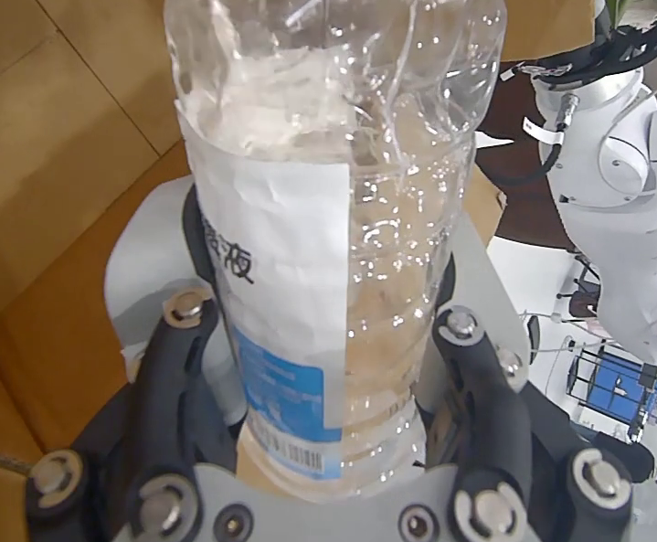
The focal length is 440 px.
what depth is pixel [48, 45] at
Give it in mm. Around 261 mm.
what depth is pixel [300, 214] at
Give it in mm. Around 76 mm.
what depth is the bottle at [335, 115] at
Give it in mm. Around 68 mm.
what depth is pixel [50, 101] at
Give it in mm. Around 274 mm.
what depth is pixel [100, 73] at
Give it in mm. Around 289 mm.
what depth is pixel [626, 339] at
Give it in mm. Around 565 mm.
